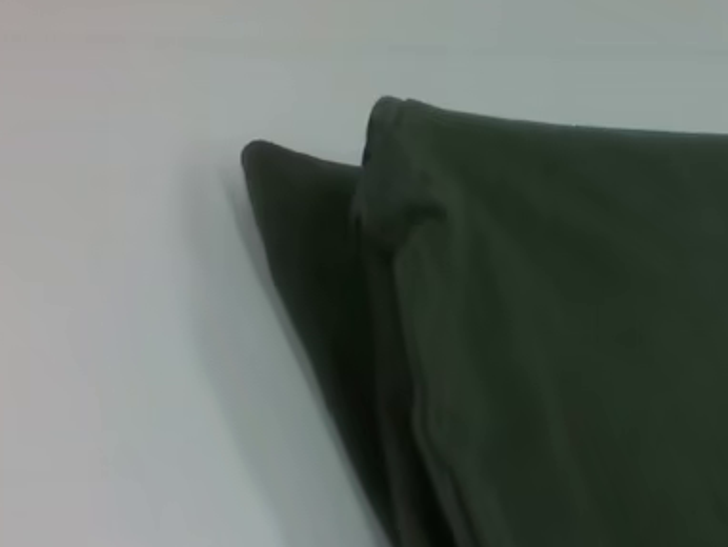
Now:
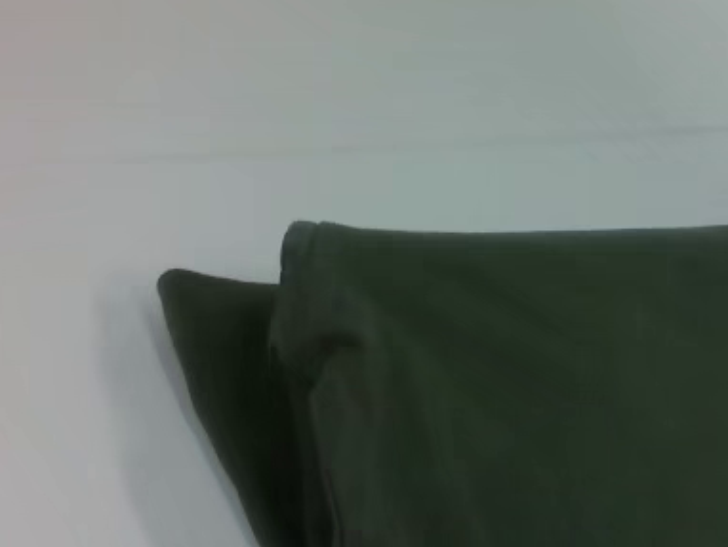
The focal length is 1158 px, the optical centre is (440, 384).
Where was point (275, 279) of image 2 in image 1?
[355, 159]
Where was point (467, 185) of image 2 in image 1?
[544, 88]
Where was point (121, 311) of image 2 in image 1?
[197, 186]
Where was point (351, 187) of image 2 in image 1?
[428, 82]
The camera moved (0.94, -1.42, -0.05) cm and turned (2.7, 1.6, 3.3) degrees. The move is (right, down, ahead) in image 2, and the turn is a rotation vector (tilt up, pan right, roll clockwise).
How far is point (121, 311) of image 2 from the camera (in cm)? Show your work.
Same point in image 1: (197, 186)
Lens distortion: small
Corrected for the turn = (197, 186) rotated by (-2.7, -1.6, -3.3) degrees = (155, 256)
Shift in y = 256 − 311 = -55 px
Pixels from centre = 256 − 384 = -128 px
Depth = (focal length × move down − pixels from centre × move ahead) / shift = (1158 × (-1.42) − (-128) × (-0.05)) / (-55) = (-1644.36 − 6.4) / (-55) = -1650.76 / (-55) = 30.0 cm
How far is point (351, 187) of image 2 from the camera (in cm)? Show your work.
Same point in image 1: (428, 82)
Lens distortion: small
Corrected for the turn = (428, 82) rotated by (-2.7, -1.6, -3.3) degrees = (380, 141)
Shift in y = 141 − 187 = -46 px
Pixels from centre = 141 − 384 = -243 px
Depth = (focal length × move down − pixels from centre × move ahead) / shift = (1158 × (-1.42) − (-243) × (-0.05)) / (-46) = (-1644.36 − 12.15) / (-46) = -1656.51 / (-46) = 36.0 cm
